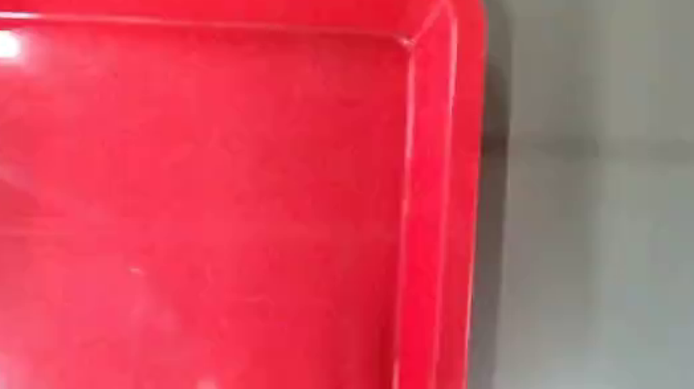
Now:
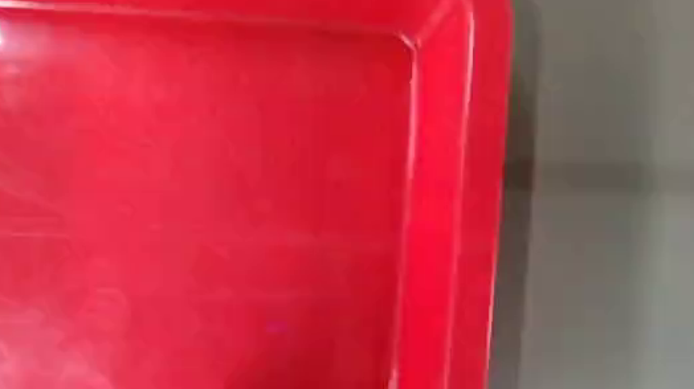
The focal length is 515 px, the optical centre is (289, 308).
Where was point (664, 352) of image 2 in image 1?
[619, 295]
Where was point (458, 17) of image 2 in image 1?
[444, 21]
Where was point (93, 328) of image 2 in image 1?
[148, 285]
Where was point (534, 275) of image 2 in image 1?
[511, 234]
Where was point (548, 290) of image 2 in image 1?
[523, 246]
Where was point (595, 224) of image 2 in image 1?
[560, 190]
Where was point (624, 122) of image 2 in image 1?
[582, 106]
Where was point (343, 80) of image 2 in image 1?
[350, 75]
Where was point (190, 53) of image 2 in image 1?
[222, 56]
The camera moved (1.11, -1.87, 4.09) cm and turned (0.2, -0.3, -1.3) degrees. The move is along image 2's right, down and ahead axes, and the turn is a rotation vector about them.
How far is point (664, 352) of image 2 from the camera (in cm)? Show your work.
In image 1: (619, 295)
Lens distortion: small
With the camera's turn undone = (619, 295) rotated by (-0.2, 0.3, 1.3) degrees = (623, 304)
Disparity in y = 304 − 352 = -48 px
Pixels from centre = 304 − 308 = -4 px
Depth = (focal length × move down − pixels from centre × move ahead) / disparity = (515 × (-1.87) − (-4) × 4.09) / (-48) = (-963.05 − (-16.36)) / (-48) = -946.69 / (-48) = 19.7 cm
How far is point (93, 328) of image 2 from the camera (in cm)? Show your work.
In image 1: (148, 285)
Lens distortion: small
With the camera's turn undone = (148, 285) rotated by (-0.2, 0.3, 1.3) degrees = (151, 284)
Disparity in x = 151 − 93 = 58 px
Pixels from centre = 151 − 289 = -138 px
Depth = (focal length × move right − pixels from centre × move ahead) / disparity = (515 × 1.11 − (-138) × 4.09) / 58 = (571.65 − (-564.42)) / 58 = 1136.07 / 58 = 19.6 cm
